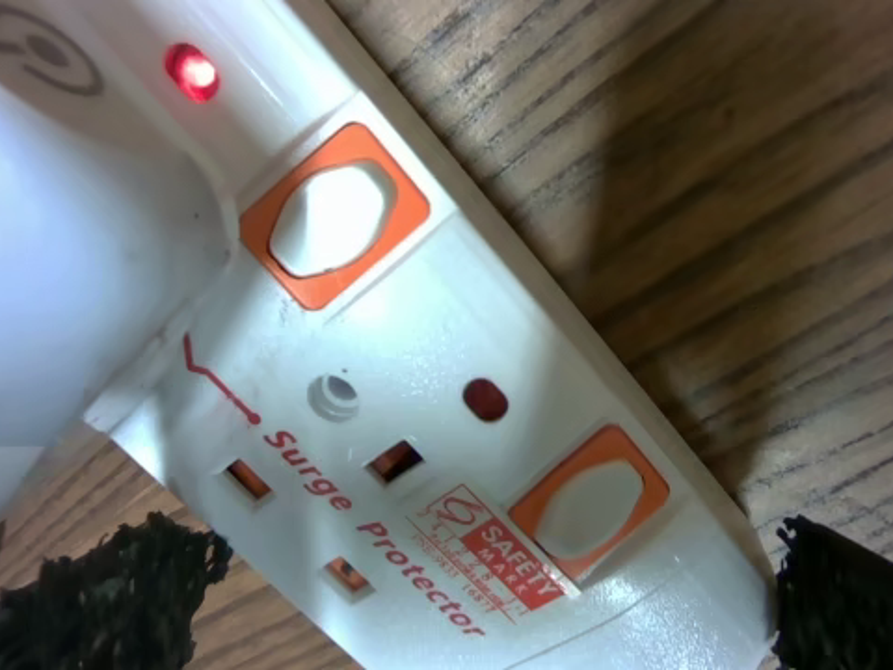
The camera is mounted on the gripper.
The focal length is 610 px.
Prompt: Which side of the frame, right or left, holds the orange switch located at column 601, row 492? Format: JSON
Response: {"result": "right"}

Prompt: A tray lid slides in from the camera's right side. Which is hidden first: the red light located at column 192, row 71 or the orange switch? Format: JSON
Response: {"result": "the orange switch"}

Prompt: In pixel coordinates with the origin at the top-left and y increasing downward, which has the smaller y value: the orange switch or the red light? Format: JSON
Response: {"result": "the red light"}

